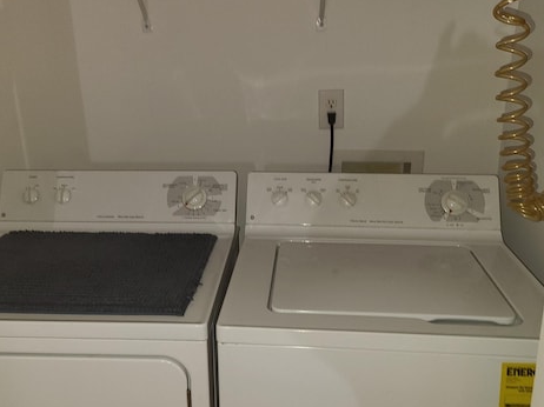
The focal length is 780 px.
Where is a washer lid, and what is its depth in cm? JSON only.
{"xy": [385, 282], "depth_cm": 165.3}
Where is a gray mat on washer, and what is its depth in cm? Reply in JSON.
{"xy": [74, 275], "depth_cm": 168.3}
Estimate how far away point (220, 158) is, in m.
2.212
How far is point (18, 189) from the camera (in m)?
2.033
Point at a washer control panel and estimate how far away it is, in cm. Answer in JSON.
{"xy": [373, 200], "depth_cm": 194.4}
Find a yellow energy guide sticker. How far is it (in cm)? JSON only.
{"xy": [515, 402], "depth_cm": 147.9}
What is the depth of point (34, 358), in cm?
154.0
